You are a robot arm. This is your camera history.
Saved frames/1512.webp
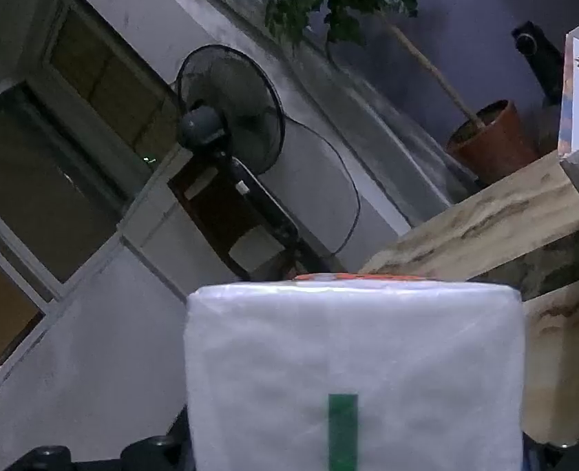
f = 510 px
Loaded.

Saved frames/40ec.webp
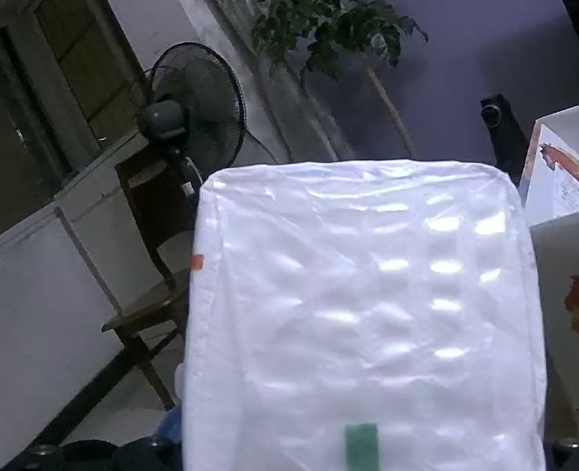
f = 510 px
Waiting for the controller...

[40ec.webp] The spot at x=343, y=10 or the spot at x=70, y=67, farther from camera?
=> The spot at x=70, y=67.
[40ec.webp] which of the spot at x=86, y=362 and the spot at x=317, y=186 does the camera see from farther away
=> The spot at x=86, y=362.
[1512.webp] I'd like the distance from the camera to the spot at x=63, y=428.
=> 2.31 m.
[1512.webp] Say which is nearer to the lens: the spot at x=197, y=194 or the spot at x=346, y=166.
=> The spot at x=346, y=166.
